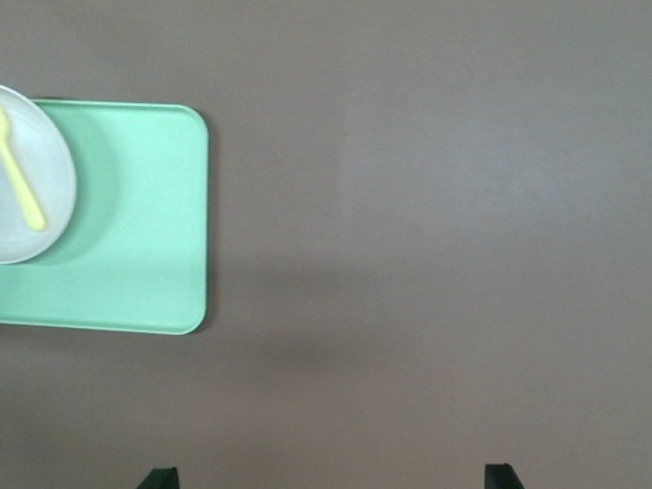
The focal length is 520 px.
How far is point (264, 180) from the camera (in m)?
0.596
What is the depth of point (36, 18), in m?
0.587
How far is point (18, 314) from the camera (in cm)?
63.4
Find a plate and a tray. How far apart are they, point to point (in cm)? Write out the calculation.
Plate: pixel (6, 241), depth ≈ 62.0 cm
Tray: pixel (125, 269), depth ≈ 61.8 cm
Offset across the image ≈ 15.0 cm
Depth offset = 62.0 - 61.8 = 0.2 cm
Distance = √(offset across the image² + depth offset²) = √(15.0² + 0.2²) = 15.0 cm
